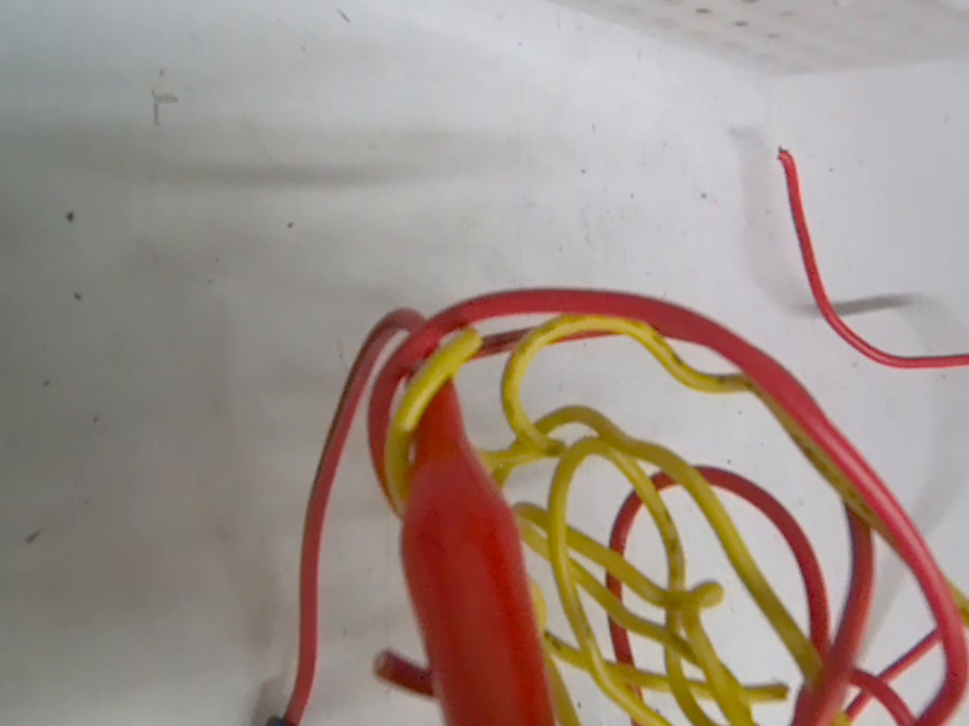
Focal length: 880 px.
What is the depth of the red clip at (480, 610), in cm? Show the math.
Physical span ≈ 1.1 cm
Edges: (418, 622), (531, 601)
Span in the image = sqrt((531 - 418)^2 + (622 - 601)^2) = 115 px
Distance from the camera = focal length * physical span / span in the image = 880 * 1.1 / 115 = 8.4 cm
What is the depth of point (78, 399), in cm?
14.5
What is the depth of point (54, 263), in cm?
14.6
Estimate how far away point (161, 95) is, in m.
0.158
